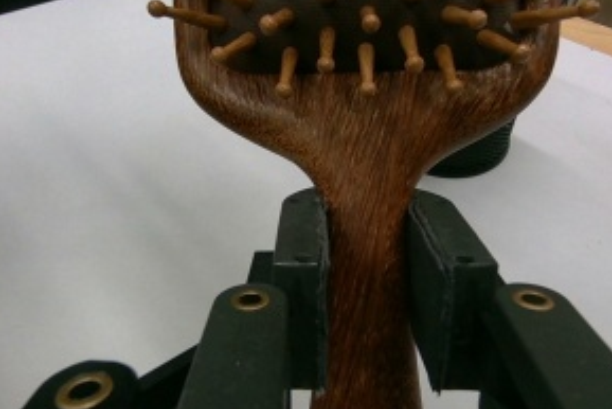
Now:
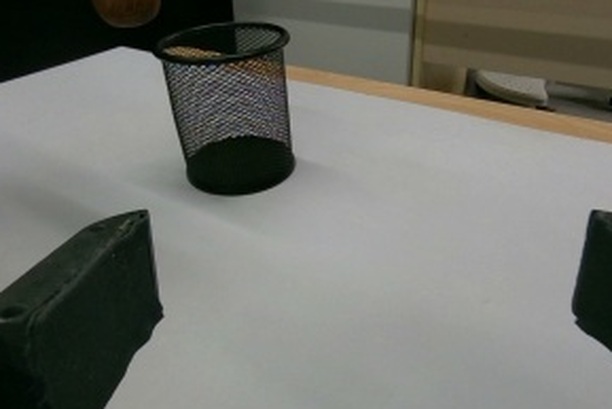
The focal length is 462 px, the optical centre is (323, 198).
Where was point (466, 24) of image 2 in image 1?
out of view
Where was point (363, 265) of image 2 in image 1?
[608, 319]
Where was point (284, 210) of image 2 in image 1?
[501, 212]
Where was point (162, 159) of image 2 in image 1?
hidden
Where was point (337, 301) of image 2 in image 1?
hidden
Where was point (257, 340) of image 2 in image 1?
hidden
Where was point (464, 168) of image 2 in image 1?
out of view
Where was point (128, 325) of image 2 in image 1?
on the gripper
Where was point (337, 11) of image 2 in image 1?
out of view
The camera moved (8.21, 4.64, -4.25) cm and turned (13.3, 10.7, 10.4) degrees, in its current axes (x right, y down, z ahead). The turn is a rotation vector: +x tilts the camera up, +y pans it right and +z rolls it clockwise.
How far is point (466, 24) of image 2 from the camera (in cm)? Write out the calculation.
In image 1: out of view, so can't triangulate
Depth: about 139.4 cm
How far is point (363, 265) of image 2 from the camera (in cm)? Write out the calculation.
In image 1: (608, 319)
Lens distortion: small
Without the rotation = (608, 319) rotated by (-13.3, -10.7, -10.4) degrees = (542, 377)
Parallax in x = 542 - 363 = 179 px
Pixels from centre = 542 - 323 = 219 px
Depth = (focal length * move right - pixels from centre * move ahead) / parallax = (462 * 8.21 - 219 * (-4.25)) / 179 = (3793.02 - (-930.75)) / 179 = 4723.77 / 179 = 26.4 cm
